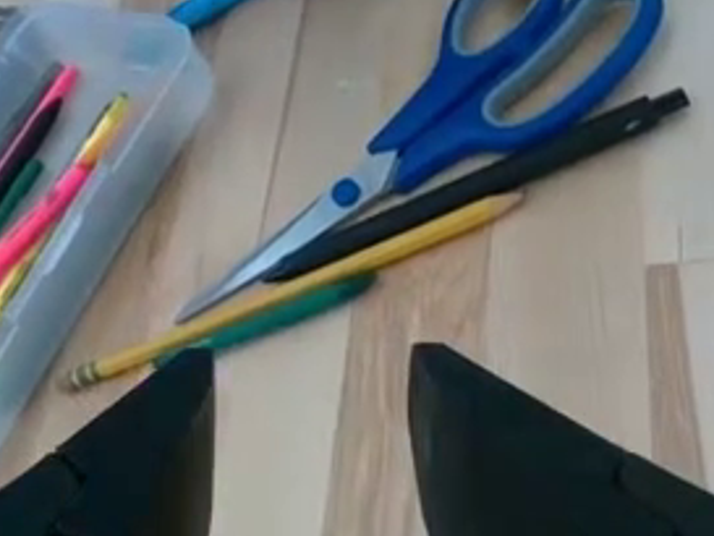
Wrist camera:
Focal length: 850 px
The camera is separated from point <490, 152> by 28.3 cm.
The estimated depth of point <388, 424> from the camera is 26.0 cm.
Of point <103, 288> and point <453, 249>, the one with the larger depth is point <103, 288>.
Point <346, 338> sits 28.1 cm from the camera.
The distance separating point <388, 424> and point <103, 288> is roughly 14.9 cm.
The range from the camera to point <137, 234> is 35.2 cm.
